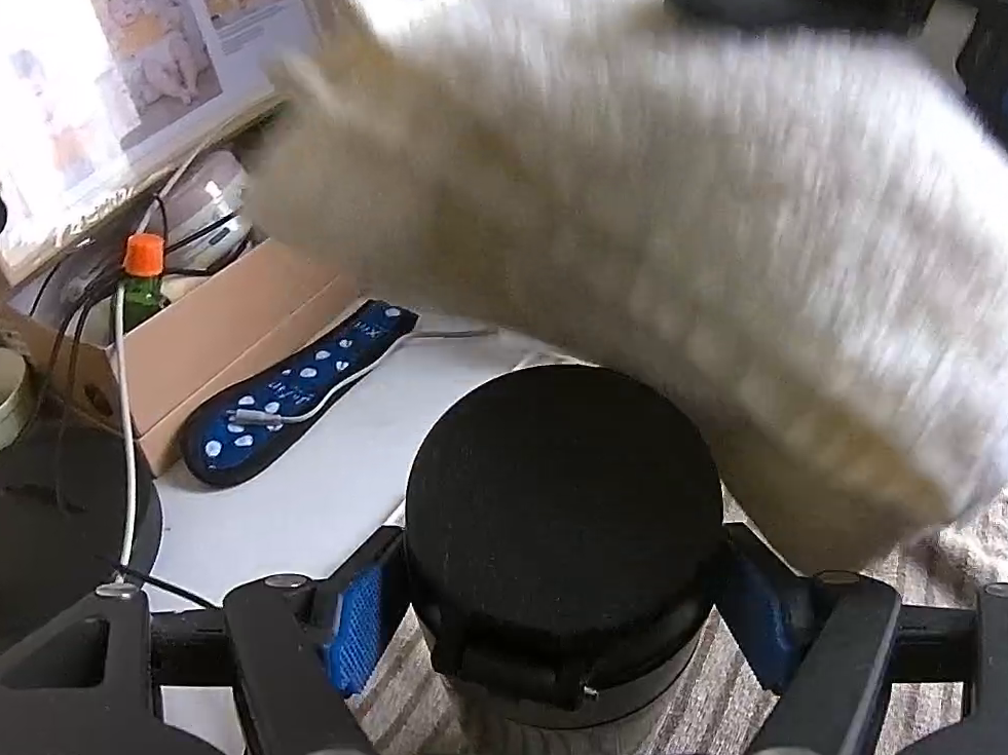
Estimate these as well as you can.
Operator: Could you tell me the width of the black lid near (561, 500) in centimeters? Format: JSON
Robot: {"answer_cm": 4.8}
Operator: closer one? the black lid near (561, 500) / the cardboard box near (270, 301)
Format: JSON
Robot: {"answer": "black lid"}
